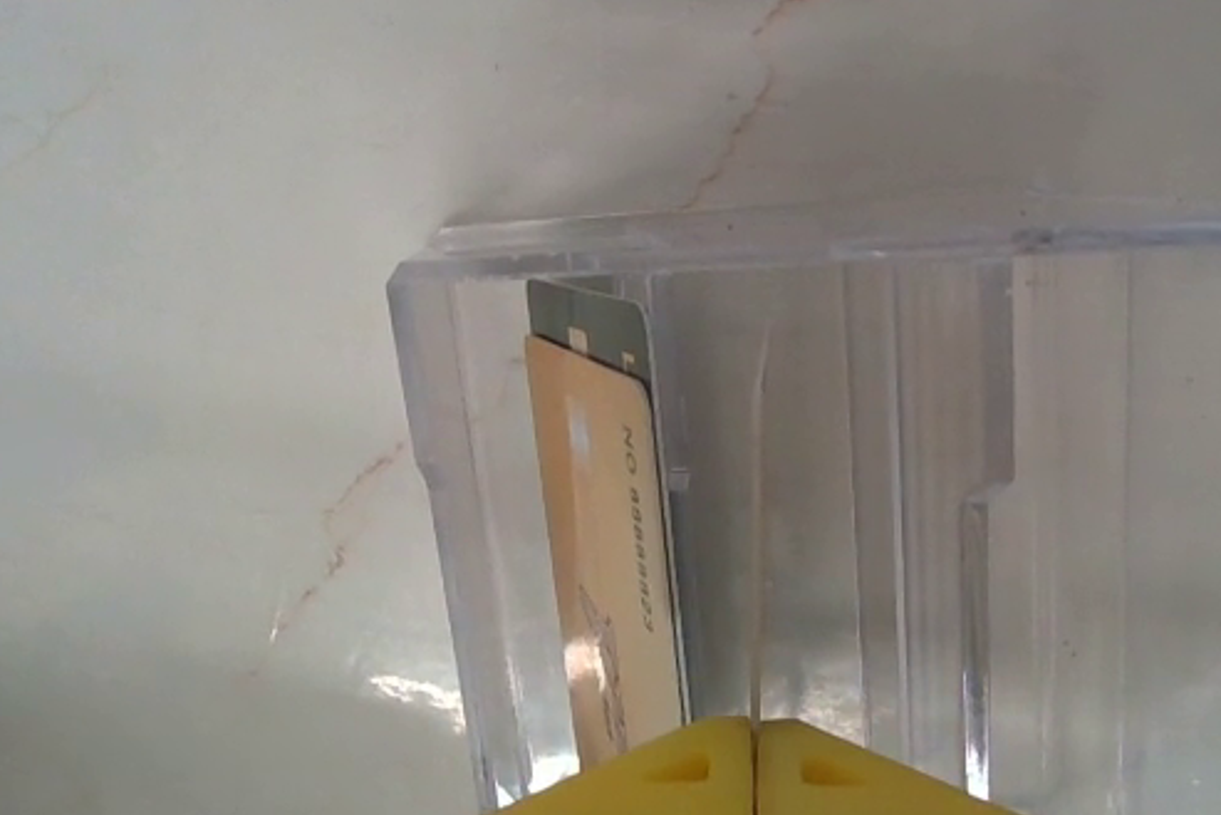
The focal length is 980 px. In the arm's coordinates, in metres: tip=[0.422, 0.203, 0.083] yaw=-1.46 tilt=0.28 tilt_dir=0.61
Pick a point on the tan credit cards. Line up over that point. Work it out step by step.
Tan credit cards: at (608, 543)
Where the gripper would land: (813, 538)
Offset right in the image ≈ -0.022 m
Offset up in the image ≈ 0.012 m
Image right, in the arm's axes = (cos(yaw), sin(yaw)) = (cos(-1.46), sin(-1.46)) = (0.111, -0.994)
Image up, in the arm's axes = (-sin(yaw), cos(yaw)) = (0.994, 0.111)
Move = offset right × image right + offset up × image up = -0.022 × (0.111, -0.994) + 0.012 × (0.994, 0.111) = (0.009, 0.023) m
Target = tip + move = (0.422, 0.203) + (0.009, 0.023) = (0.431, 0.226) m
Distance to move = √(0.009² + 0.023²) = 0.025 m
Lined up before the move (within 0.02 m)? 0.025 ≥ 0.02, so no
